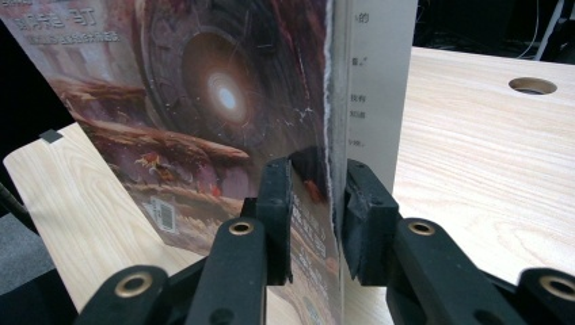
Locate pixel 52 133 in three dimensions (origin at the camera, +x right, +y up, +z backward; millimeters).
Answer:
(-374, 46, -466)

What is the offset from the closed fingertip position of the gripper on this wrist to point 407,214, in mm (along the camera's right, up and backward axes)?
(95, -39, -140)

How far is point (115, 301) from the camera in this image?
0.051 meters

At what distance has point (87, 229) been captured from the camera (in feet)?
0.960

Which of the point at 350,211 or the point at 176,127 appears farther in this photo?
the point at 176,127

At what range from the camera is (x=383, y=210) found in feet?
0.238

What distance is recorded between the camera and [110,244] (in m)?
0.274

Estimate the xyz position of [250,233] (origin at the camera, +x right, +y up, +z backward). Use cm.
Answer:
(-0.8, -1.6, -6.6)

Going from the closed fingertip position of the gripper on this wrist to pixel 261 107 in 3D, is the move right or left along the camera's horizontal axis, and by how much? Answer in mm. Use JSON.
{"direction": "left", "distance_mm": 17}

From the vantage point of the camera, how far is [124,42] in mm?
105

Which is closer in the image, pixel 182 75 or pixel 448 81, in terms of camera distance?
pixel 182 75

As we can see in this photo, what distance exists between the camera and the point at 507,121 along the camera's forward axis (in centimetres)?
33.3

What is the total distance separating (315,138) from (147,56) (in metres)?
0.071

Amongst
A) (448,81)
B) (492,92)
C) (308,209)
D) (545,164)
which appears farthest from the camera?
(448,81)

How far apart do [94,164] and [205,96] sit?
1.154ft

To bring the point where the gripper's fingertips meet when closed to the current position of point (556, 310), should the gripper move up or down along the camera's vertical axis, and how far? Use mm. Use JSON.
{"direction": "down", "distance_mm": 18}

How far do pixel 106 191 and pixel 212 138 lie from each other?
0.896ft

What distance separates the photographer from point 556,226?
0.740ft

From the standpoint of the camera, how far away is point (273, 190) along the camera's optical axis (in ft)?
0.257

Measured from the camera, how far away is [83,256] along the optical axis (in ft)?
0.876

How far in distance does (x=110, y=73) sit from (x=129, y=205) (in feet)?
0.732

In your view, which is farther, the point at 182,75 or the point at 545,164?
the point at 545,164

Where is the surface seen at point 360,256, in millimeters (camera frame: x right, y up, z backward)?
(19, -25, -78)

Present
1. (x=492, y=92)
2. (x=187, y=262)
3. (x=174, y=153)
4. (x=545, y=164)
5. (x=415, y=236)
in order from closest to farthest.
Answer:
1. (x=415, y=236)
2. (x=174, y=153)
3. (x=187, y=262)
4. (x=545, y=164)
5. (x=492, y=92)

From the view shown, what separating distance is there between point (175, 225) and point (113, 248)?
89 mm

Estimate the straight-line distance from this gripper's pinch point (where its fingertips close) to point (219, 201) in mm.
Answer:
80

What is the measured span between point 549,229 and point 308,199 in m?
0.238
